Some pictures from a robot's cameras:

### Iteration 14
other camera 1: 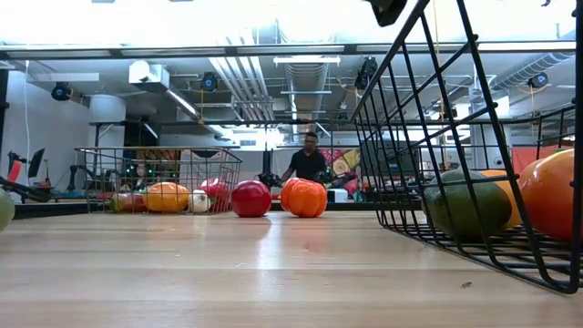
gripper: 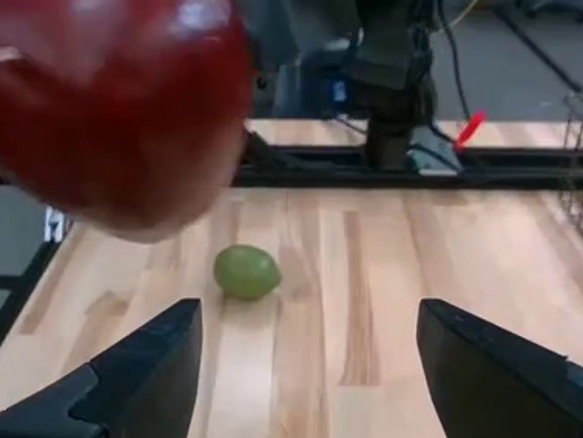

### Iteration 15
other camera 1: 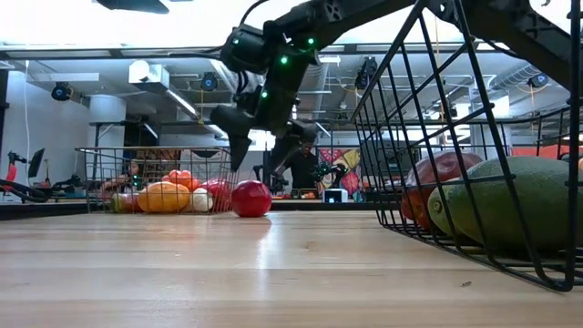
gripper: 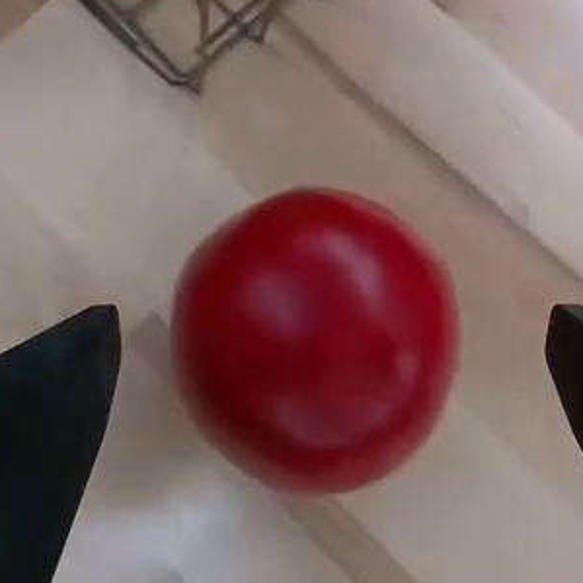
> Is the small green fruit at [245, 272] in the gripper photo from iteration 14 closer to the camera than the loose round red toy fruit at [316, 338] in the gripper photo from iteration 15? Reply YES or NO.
NO
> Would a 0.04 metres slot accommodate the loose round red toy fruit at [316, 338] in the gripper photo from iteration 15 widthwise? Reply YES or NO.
NO
